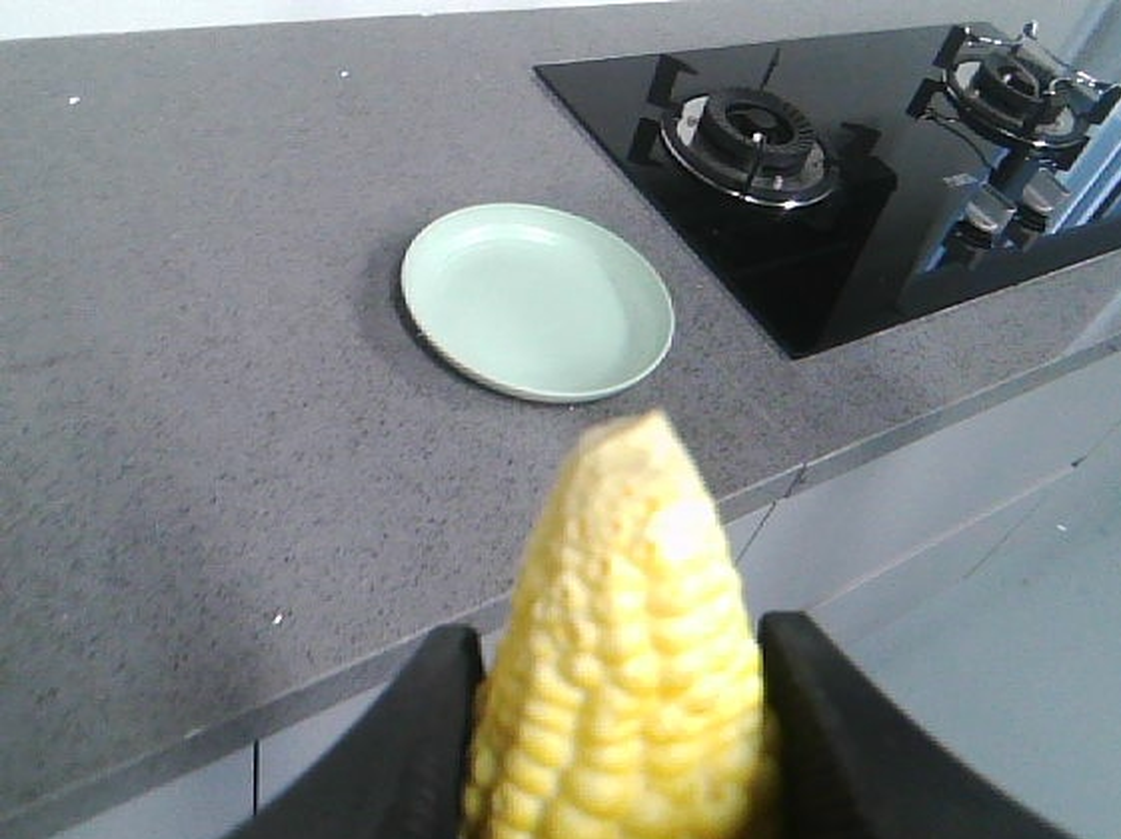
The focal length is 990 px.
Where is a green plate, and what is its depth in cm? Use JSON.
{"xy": [526, 294], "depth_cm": 72.5}
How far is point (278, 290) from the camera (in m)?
0.666
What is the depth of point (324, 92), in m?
0.826
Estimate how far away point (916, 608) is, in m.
1.741
